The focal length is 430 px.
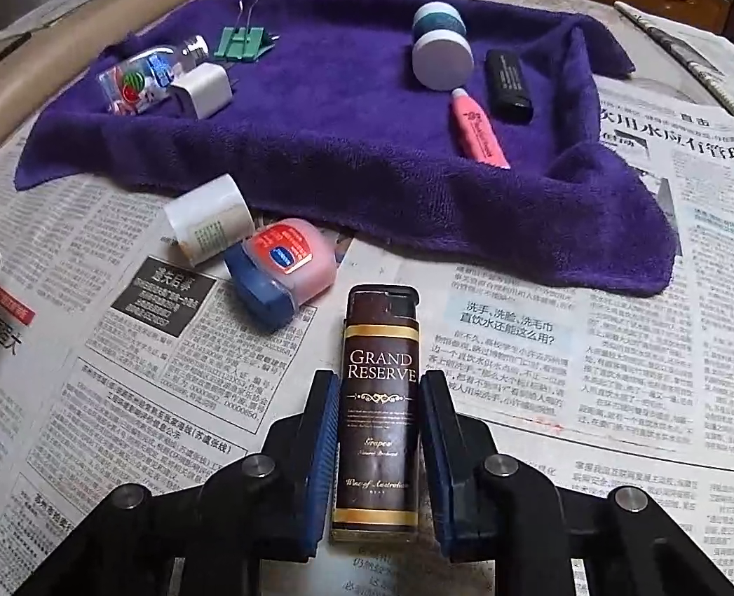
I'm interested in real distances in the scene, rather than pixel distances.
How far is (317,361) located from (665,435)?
128 millimetres

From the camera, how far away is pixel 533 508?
0.063 m

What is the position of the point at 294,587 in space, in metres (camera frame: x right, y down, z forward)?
(-0.022, 0.086, 0.106)

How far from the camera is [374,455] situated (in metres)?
0.107

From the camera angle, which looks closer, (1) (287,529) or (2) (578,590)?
(1) (287,529)

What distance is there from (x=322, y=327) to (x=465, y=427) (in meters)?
0.078

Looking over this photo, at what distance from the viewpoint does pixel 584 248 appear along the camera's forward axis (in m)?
0.148

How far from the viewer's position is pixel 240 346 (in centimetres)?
15.3

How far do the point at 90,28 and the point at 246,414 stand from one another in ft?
1.550

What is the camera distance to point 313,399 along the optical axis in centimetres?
10.3

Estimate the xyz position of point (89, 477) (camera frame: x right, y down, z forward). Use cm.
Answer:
(-10.2, 6.7, 12.5)

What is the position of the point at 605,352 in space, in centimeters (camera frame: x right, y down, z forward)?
(8.8, 2.1, 14.2)

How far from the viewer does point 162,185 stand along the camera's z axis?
7.79 inches

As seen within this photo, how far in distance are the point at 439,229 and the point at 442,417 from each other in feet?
0.280

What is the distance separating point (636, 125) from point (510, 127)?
0.098 metres

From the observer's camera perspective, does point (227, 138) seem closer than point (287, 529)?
No

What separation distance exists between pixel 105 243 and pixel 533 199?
19.5cm

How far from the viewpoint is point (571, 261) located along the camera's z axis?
152mm

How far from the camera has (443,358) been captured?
0.479 ft

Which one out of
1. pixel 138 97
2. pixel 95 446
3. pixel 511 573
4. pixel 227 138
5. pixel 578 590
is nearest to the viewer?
pixel 511 573

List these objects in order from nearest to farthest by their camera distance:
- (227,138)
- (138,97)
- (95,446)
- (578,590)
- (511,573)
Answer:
(511,573)
(578,590)
(95,446)
(227,138)
(138,97)

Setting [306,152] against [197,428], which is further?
[306,152]

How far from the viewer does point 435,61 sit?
0.715 ft
